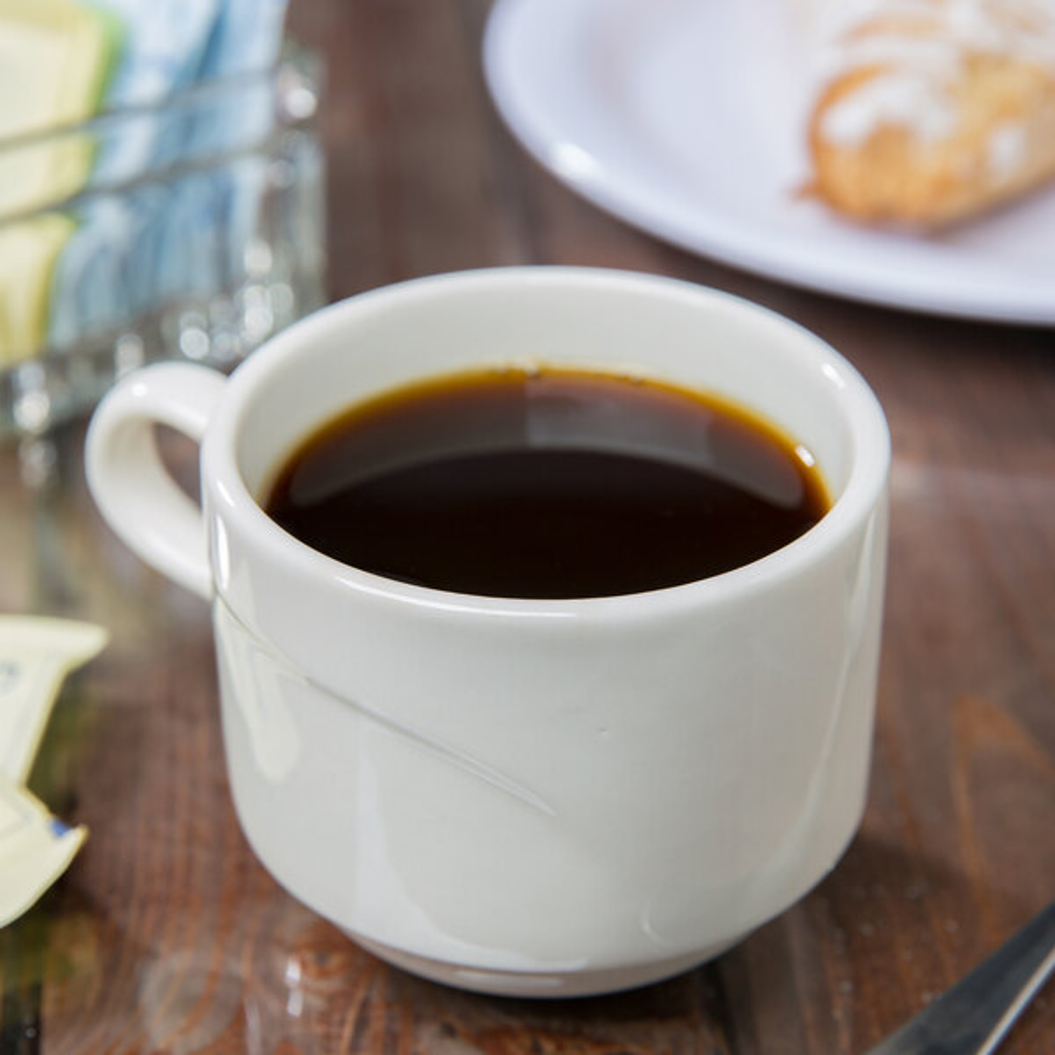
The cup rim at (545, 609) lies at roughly 11 inches from the camera.
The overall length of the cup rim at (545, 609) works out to 3 inches.
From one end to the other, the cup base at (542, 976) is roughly 2 inches.
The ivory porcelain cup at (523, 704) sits 11 inches from the camera.
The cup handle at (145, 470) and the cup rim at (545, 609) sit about 4 inches from each other.
